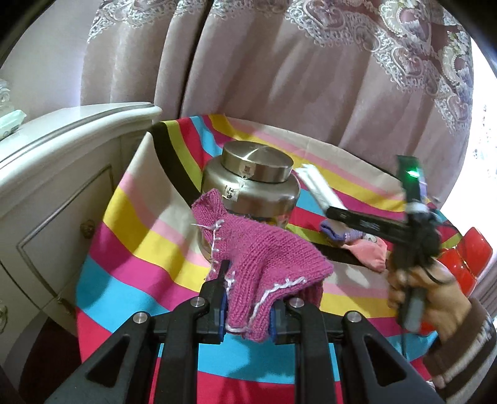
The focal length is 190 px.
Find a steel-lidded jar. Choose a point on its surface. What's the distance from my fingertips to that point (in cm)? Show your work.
Where the fingertips would meet: pixel (244, 263), depth ≈ 13.1 cm
Steel-lidded jar: pixel (255, 183), depth ≈ 21.7 cm
Forward = object depth - fingertip depth = 21.7 - 13.1 = 8.6 cm
Right of the fingertips ≈ 1.2 cm
Down from the fingertips ≈ -6.9 cm
Straight-line distance = √(forward² + right² + down²) = √(8.6² + 1.2² + (-6.9)²) = 11.1 cm
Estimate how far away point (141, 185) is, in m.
0.233
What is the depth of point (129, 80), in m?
0.318
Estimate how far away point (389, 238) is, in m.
0.157
